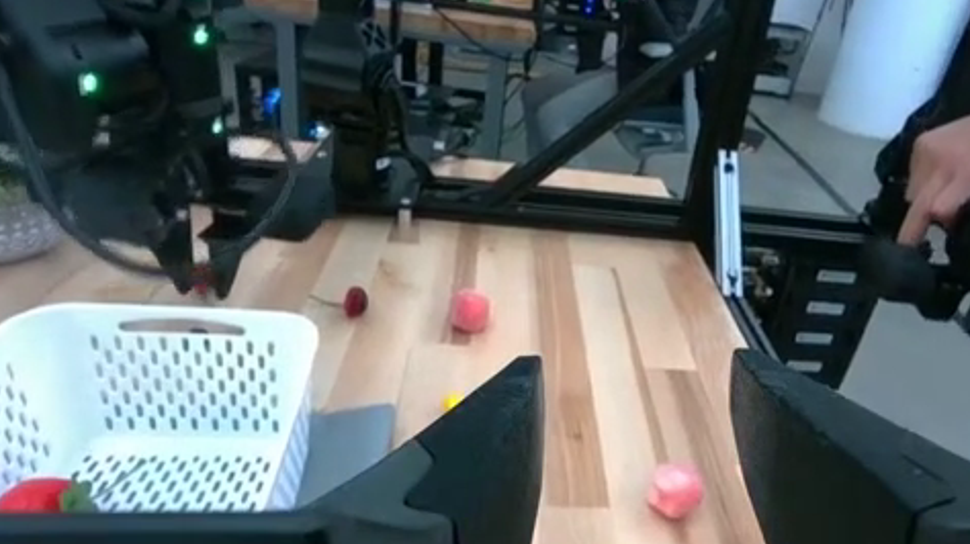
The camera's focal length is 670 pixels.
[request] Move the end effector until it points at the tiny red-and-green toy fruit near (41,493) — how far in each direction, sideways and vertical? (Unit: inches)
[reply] 9.9 in left, 5.7 in down.
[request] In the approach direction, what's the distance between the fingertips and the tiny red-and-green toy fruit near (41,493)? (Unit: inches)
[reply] 5.8 in.
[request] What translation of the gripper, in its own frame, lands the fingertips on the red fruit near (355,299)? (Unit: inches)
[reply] 7.1 in left, 5.6 in down, 14.7 in forward.
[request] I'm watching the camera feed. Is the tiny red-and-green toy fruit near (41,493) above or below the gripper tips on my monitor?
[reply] Below.
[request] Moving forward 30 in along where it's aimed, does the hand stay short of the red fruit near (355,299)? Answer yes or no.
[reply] No.
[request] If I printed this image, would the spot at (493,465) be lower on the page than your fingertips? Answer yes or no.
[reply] Yes.
